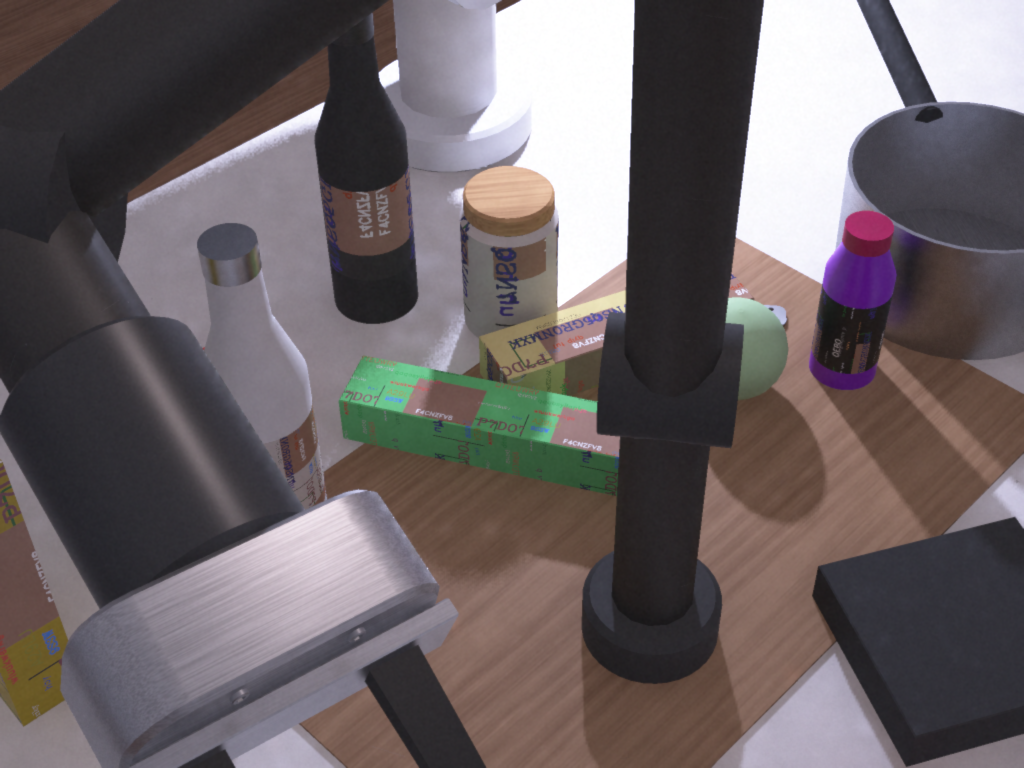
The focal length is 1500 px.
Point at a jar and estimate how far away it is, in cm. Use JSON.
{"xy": [508, 248], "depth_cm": 96.4}
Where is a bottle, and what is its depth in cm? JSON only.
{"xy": [365, 186], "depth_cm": 97.2}
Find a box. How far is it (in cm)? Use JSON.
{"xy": [935, 636], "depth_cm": 81.9}
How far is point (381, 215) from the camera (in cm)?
99.1
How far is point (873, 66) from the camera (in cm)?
128.1
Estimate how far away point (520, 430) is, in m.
0.93
